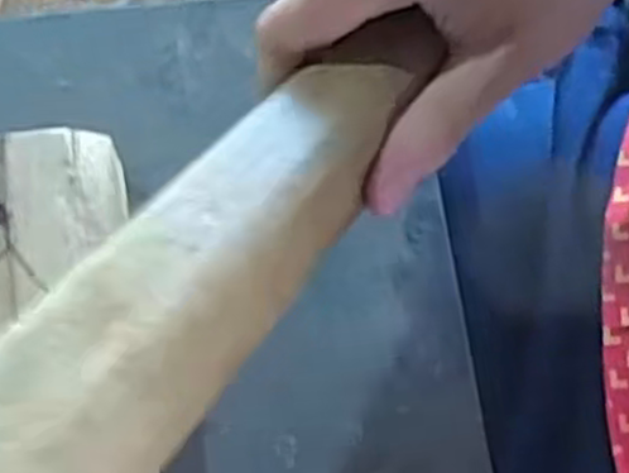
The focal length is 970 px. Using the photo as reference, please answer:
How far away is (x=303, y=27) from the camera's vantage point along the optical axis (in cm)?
29.3

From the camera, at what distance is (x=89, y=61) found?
1.289ft

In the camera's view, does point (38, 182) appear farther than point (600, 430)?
No

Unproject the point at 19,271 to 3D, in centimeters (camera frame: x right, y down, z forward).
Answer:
(-9.7, 1.2, 31.9)

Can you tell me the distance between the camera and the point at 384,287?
36.6cm

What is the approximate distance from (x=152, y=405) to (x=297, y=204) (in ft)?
0.224

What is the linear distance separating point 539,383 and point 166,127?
0.180 m

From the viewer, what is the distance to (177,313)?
9.40 inches

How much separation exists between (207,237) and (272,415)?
4.41 inches

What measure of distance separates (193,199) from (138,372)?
5.4 cm

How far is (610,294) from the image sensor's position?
378 mm

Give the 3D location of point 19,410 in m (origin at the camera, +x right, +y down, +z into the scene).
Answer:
(-0.068, 0.040, 0.219)

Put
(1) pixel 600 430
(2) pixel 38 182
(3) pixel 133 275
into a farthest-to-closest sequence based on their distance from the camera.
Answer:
(1) pixel 600 430, (2) pixel 38 182, (3) pixel 133 275

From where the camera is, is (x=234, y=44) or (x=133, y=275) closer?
(x=133, y=275)

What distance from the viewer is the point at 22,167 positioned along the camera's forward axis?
0.332m

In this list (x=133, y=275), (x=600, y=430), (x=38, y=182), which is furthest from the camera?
(x=600, y=430)

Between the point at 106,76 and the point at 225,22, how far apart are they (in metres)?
0.052

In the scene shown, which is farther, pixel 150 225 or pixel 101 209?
pixel 101 209

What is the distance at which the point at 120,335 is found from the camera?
233mm

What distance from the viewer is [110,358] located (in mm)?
229

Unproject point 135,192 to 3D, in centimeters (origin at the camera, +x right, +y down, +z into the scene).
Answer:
(-6.9, -1.6, 37.4)

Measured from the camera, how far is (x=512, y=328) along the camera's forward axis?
1.280ft

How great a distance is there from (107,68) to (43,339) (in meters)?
0.185
